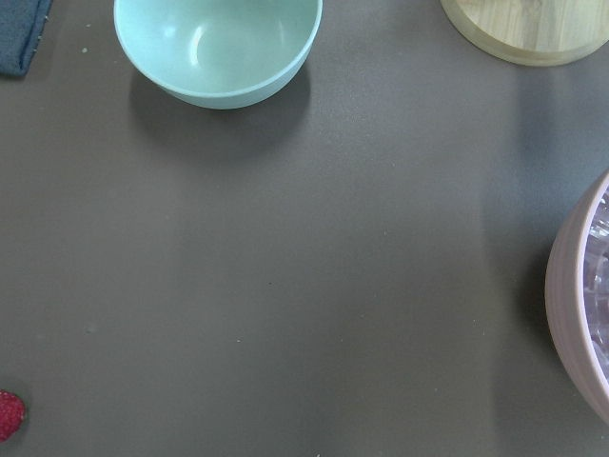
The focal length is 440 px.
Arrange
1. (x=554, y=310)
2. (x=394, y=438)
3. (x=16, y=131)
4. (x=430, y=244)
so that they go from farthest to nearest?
(x=16, y=131) > (x=430, y=244) > (x=394, y=438) > (x=554, y=310)

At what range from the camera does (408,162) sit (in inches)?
12.67

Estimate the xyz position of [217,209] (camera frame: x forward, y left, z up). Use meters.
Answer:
(0.316, 0.063, 0.012)

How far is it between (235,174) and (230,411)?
16.3 cm

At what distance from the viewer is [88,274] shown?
0.308 metres

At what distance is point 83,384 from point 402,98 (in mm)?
302

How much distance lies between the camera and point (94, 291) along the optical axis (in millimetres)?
305

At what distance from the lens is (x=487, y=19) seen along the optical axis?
0.332 meters

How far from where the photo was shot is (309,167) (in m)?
0.322

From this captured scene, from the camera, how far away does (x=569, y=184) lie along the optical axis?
31.7 cm

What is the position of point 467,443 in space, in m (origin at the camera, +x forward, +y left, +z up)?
(0.284, -0.105, -0.139)

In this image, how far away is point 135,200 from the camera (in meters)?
0.318

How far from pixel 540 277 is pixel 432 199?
0.090m

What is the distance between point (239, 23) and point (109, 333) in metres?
0.247

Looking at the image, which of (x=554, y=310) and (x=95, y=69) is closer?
(x=554, y=310)

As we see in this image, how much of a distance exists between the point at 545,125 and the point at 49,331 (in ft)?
1.260

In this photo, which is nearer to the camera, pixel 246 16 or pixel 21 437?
pixel 21 437

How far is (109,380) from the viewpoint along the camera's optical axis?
0.964 feet

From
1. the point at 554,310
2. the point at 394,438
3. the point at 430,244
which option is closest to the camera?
the point at 554,310

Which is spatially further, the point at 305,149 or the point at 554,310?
the point at 305,149

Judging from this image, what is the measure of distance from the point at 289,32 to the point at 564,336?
265 mm

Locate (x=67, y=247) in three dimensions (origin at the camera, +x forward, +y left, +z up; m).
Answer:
(0.312, 0.169, -0.014)

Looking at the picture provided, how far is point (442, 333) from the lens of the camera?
0.975ft
